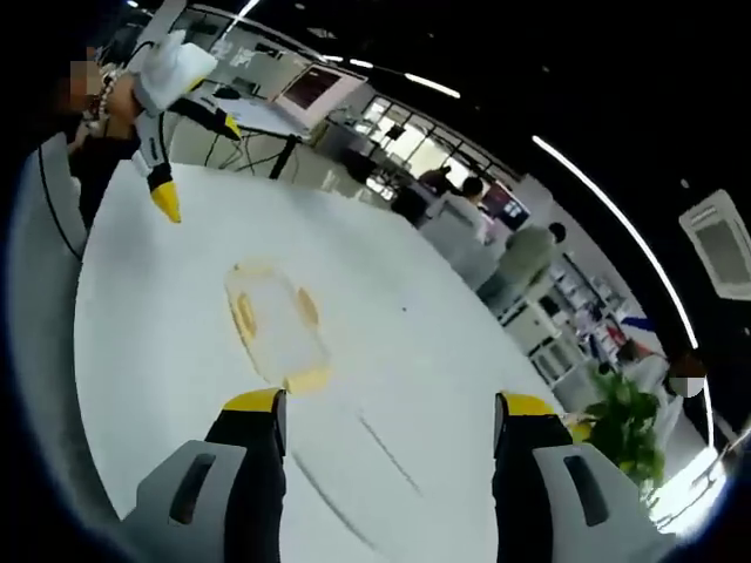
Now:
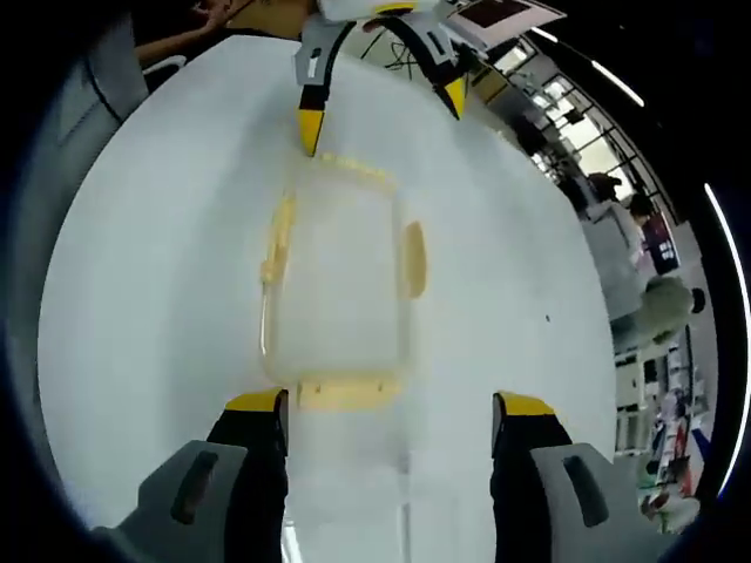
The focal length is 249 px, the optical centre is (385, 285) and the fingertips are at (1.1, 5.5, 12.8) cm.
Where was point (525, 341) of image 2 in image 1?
[395, 327]
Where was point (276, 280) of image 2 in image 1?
[252, 339]
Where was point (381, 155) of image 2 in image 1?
[256, 246]
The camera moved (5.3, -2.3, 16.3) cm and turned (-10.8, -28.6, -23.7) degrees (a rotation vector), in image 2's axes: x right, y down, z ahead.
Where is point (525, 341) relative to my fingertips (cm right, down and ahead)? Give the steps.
In image 1: (395, 327)
Lens distortion: too large to triangulate
Estimated depth ≈ 26.5 cm
Right of the camera ≈ 17.1 cm
Down from the camera ≈ 6.9 cm
From the fingertips = (right, down, depth) − fingertips = (17.1, 6.9, 26.5) − (1.1, 5.5, 12.8) = (16.0, 1.4, 13.7) cm
Would closing now pinch that exact spot? no
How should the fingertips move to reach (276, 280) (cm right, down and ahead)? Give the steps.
In image 1: (252, 339)
Lens distortion: too large to triangulate
Estimated depth ≈ 15.3 cm
Right of the camera ≈ -7.2 cm
Down from the camera ≈ -0.3 cm
From the fingertips = (right, down, depth) − fingertips = (-7.2, -0.3, 15.3) − (1.1, 5.5, 12.8) = (-8.3, -5.8, 2.5) cm
Would closing now pinch that exact spot? no
